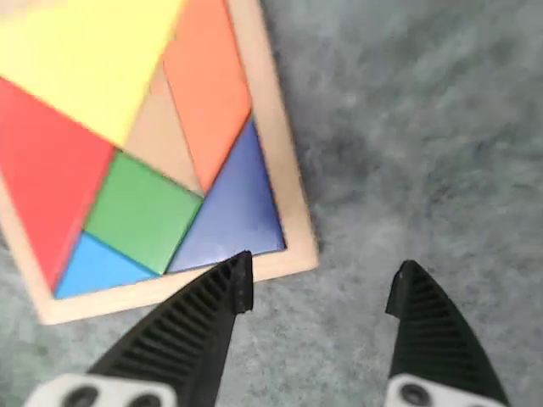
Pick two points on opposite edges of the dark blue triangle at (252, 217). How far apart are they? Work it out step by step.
True size ≈ 3.3 cm
Edge pixels: (207, 193), (282, 233)
Size in the image = √((282 - 207)² + (233 - 193)²) = 85 px
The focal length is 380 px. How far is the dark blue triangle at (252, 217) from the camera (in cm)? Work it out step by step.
Distance from the camera = focal length × true size / size in the image = 380 × 3.3 / 85 = 14.8 cm
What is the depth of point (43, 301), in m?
0.17
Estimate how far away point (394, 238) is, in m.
0.14
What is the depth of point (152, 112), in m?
0.14
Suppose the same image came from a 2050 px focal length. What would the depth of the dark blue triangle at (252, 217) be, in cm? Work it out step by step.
Distance from the camera = focal length × true size / size in the image = 2050 × 3.3 / 85 = 79.6 cm
